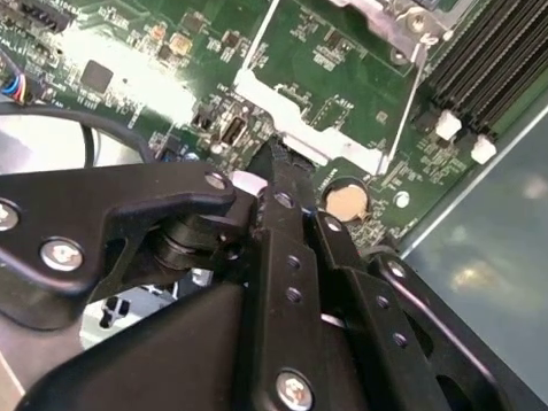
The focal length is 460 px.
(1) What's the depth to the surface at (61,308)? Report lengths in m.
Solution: 0.065
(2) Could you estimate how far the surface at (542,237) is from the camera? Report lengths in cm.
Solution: 20.9
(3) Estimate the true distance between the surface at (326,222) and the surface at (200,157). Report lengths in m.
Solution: 0.092
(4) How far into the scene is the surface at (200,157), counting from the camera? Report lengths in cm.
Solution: 20.4
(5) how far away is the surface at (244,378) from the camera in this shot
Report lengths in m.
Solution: 0.065
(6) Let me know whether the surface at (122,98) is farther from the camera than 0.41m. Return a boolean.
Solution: false
